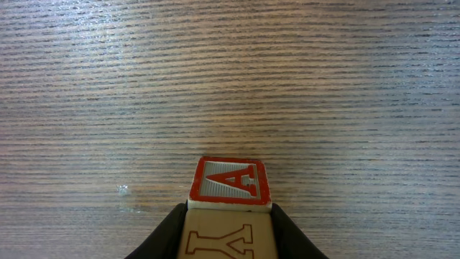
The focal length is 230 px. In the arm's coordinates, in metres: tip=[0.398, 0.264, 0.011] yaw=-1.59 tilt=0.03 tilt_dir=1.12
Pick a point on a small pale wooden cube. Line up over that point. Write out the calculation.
Small pale wooden cube: pixel (230, 237)
Where the gripper would land: (228, 181)
Gap right in the image ≈ 0.002 m
Gap up in the image ≈ 0.013 m (measured parallel to the ground, though from here the point appears below the landing spot)
Image right, in the arm's axes = (cos(yaw), sin(yaw)) = (cos(-1.59), sin(-1.59)) = (-0.019, -1.000)
Image up, in the arm's axes = (-sin(yaw), cos(yaw)) = (1.000, -0.019)
Move = gap right × image right + gap up × image up = 0.002 × (-0.019, -1.000) + 0.013 × (1.000, -0.019) = (0.013, -0.002) m
New position = tip + move = (0.398, 0.264) + (0.013, -0.002) = (0.411, 0.262) m
Distance to move = √(0.013² + (-0.002)²) = 0.013 m
Lined up before moving (within 0.02 m)? 0.013 < 0.02, so yes
